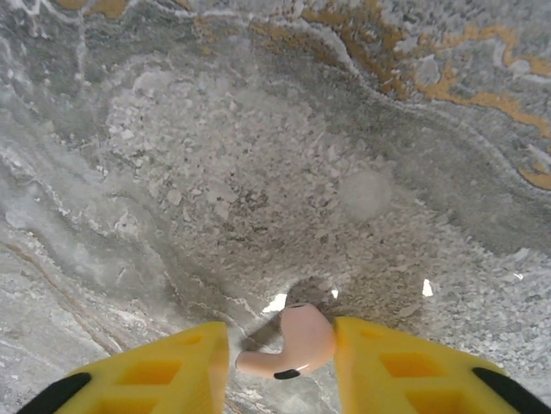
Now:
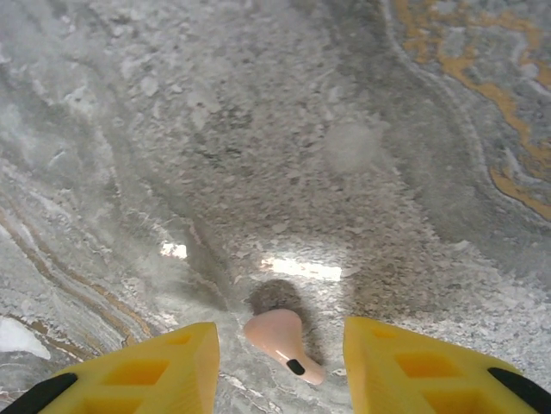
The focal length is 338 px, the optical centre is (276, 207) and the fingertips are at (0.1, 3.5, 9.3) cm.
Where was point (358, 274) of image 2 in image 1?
[420, 310]
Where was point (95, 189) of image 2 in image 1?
[157, 293]
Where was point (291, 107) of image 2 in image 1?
[298, 176]
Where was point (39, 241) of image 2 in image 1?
[125, 347]
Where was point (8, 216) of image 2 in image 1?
[97, 333]
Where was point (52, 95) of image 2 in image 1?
[105, 227]
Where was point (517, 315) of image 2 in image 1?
out of view
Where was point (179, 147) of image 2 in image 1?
[213, 239]
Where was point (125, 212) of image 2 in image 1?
[186, 306]
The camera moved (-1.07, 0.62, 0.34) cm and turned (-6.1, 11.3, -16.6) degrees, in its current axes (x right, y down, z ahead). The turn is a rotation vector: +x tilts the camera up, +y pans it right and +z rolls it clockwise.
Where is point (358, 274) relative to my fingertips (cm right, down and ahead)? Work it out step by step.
Same point in image 1: (420, 310)
Lens distortion: small
Corrected for the turn = (420, 310) rotated by (6.1, -11.3, 16.6) degrees = (317, 292)
Disparity in x = 317 − 358 = -41 px
Pixels from centre = 317 − 276 = 41 px
Depth = (focal length × move right − pixels from centre × move ahead) ÷ disparity = (338 × (-1.07) − 41 × 0.34) ÷ (-41) = (-361.66 − 13.94) ÷ (-41) = -375.6 ÷ (-41) = 9.2 cm
Right of the camera = (x − centre x) × depth ÷ focal length = (358 − 276) × 9.2 ÷ 338 = 2.2 cm
Down from the camera = (y − centre y) × depth ÷ focal length = (274 − 207) × 9.2 ÷ 338 = 1.8 cm
Offset = (right, down, depth) − fingertips = (2.2, 1.8, 9.2) − (0.1, 3.5, 9.3) = (2.1, -1.7, -0.1) cm
Would closing now pinch that exact spot? maybe
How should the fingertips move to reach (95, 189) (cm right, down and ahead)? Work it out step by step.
Same point in image 1: (157, 293)
Lens distortion: small
Corrected for the turn = (157, 293) rotated by (6.1, -11.3, 16.6) degrees = (62, 212)
Disparity in x = 62 − 95 = -33 px
Pixels from centre = 62 − 276 = -214 px
Depth = (focal length × move right − pixels from centre × move ahead) ÷ disparity = (338 × (-1.07) − (-214) × 0.34) ÷ (-33) = (-361.66 − (-72.76)) ÷ (-33) = -288.9 ÷ (-33) = 8.8 cm
Right of the camera = (x − centre x) × depth ÷ focal length = (95 − 276) × 8.8 ÷ 338 = -4.7 cm
Down from the camera = (y − centre y) × depth ÷ focal length = (189 − 207) × 8.8 ÷ 338 = -0.5 cm
Offset = (right, down, depth) − fingertips = (-4.7, -0.5, 8.8) − (0.1, 3.5, 9.3) = (-4.8, -4.0, -0.5) cm
Would closing now pinch that exact spot? no
